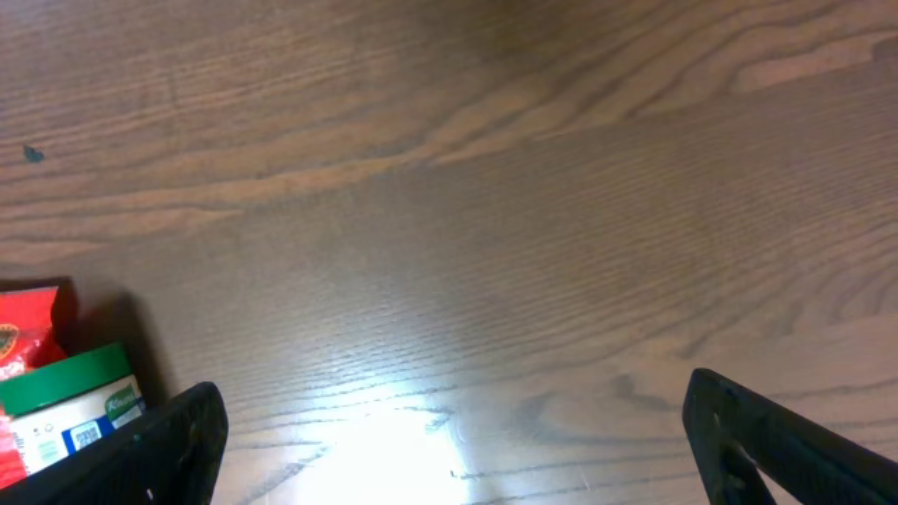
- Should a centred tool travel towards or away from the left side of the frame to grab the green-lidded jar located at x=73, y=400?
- Towards.
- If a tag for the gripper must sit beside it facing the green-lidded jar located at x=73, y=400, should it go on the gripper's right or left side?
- Left.
